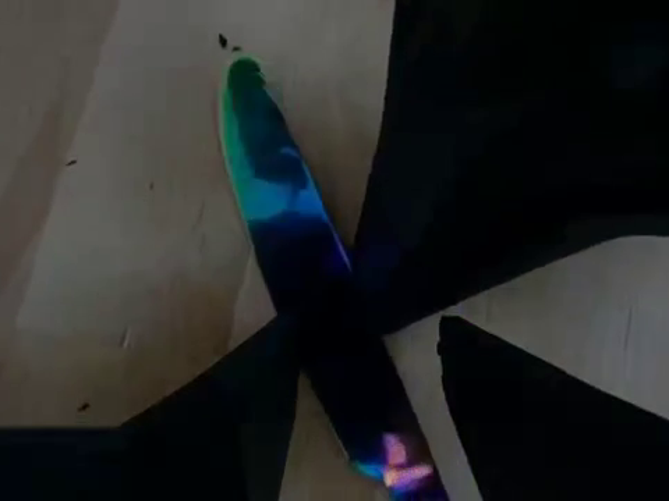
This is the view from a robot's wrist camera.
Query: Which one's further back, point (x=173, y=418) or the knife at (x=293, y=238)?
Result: knife at (x=293, y=238)
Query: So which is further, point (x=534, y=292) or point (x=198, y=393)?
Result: point (x=534, y=292)
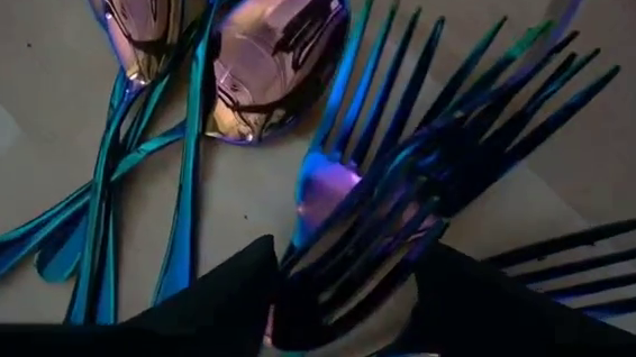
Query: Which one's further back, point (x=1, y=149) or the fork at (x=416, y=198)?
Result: point (x=1, y=149)
